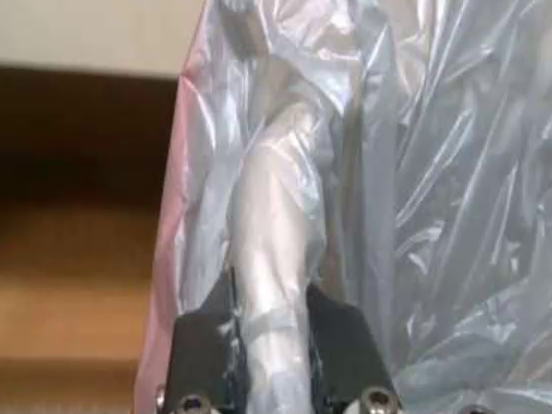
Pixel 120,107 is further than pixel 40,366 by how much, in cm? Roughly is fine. ~20 cm
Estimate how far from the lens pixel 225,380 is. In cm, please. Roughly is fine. ~10 cm
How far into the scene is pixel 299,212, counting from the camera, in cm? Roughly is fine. ~14 cm
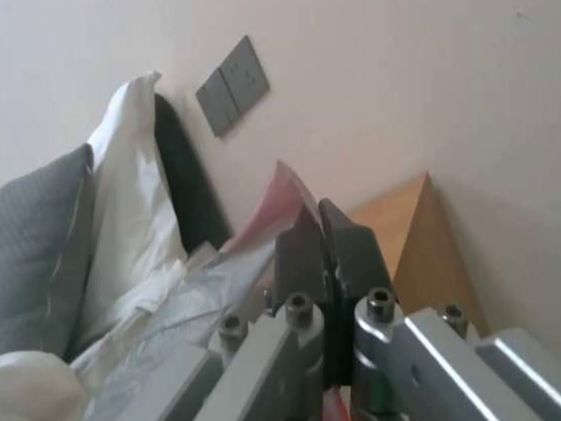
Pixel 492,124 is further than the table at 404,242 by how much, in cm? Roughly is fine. ~9 cm
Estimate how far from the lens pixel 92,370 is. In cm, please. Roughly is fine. ~55 cm
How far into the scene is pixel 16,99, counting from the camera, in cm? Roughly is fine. ~112 cm
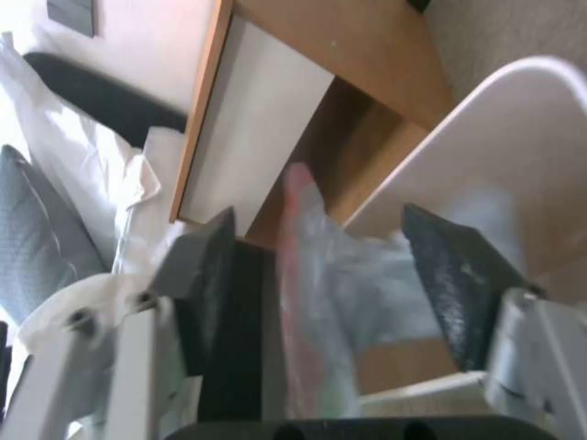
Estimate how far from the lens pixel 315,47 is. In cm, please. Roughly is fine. ~40 cm
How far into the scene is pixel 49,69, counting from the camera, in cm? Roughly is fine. ~73 cm
